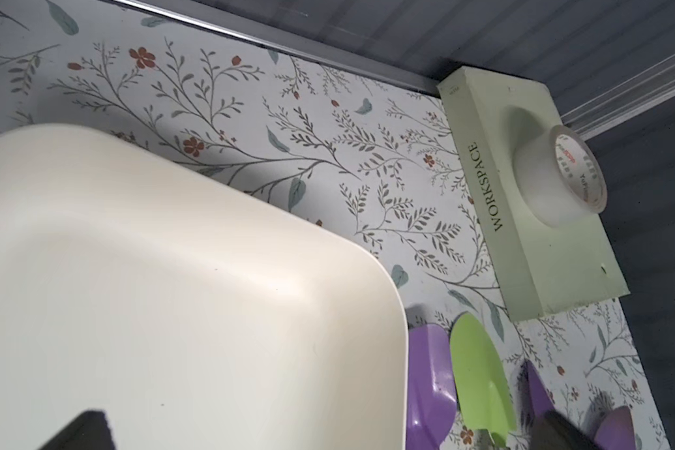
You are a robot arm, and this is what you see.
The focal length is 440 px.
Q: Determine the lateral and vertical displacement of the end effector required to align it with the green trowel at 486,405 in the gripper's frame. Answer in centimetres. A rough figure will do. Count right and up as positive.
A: (15, -25)
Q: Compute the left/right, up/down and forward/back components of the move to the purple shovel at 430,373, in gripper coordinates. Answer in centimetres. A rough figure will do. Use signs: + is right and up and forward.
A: (9, -20, 19)
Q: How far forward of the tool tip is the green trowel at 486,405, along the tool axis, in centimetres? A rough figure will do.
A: 20
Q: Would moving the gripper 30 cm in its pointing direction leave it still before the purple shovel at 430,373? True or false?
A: False.
